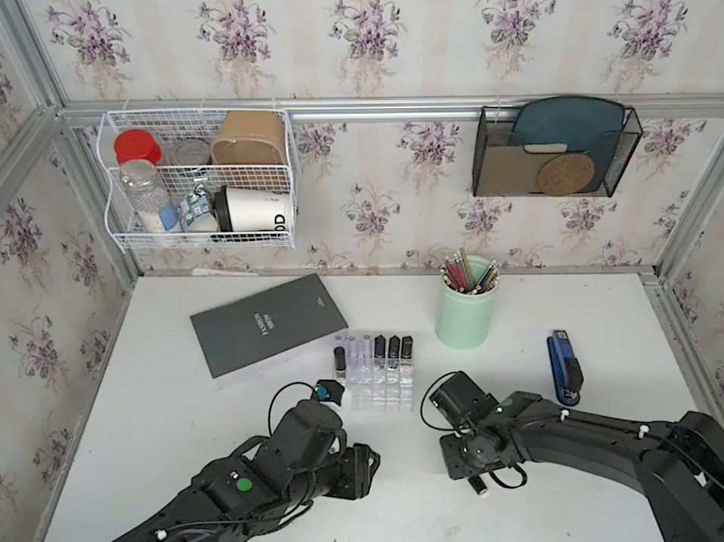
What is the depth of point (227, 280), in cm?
123.4
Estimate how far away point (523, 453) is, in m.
0.66
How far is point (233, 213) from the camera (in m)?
0.94
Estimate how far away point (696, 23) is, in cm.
88.8
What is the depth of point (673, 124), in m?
1.02
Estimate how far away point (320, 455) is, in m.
0.61
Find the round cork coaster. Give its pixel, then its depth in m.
(559, 176), 0.994 m
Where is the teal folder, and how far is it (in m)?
(577, 124), 0.944 m
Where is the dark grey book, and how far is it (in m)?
(237, 334), 1.079 m
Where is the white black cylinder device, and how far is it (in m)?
(236, 209), 0.941 m
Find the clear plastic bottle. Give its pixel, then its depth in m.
(148, 200), 0.929 m
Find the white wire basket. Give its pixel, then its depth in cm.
(213, 175), 94.5 cm
